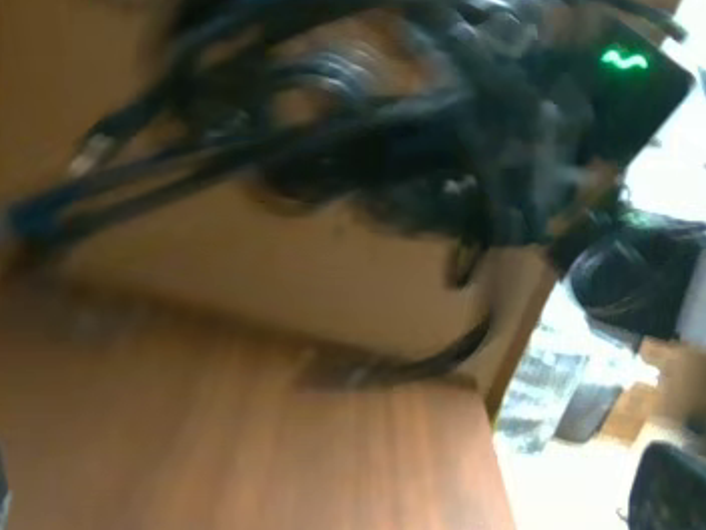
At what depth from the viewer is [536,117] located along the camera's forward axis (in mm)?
291

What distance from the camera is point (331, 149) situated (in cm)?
24.7

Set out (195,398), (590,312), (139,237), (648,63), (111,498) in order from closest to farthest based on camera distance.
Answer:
1. (648,63)
2. (590,312)
3. (111,498)
4. (195,398)
5. (139,237)

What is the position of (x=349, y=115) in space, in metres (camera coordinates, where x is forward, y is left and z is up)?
(0.249, 0.001, 0.057)

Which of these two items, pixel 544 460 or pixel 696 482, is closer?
pixel 696 482

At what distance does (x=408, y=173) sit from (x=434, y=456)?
58.6cm

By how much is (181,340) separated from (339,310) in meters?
0.23

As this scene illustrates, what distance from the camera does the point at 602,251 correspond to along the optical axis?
34.3 centimetres

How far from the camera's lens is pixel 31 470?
1.981ft

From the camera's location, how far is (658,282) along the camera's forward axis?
1.118 feet

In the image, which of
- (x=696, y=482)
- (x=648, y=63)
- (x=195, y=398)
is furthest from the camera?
(x=195, y=398)

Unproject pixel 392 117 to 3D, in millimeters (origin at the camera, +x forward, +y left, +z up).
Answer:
(262, -16, 60)

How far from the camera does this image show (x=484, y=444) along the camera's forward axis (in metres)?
0.84

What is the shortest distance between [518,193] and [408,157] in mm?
53

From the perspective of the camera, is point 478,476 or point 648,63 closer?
point 648,63

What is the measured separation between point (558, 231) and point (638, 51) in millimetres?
98

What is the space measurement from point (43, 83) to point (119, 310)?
323mm

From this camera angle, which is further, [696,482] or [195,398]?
[195,398]

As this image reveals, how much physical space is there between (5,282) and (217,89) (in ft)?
2.58

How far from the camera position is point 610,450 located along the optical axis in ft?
8.36

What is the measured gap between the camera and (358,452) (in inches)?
29.88

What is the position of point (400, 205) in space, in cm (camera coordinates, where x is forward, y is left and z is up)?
(27.5, -1.9, 2.5)

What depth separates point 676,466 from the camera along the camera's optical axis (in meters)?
0.09
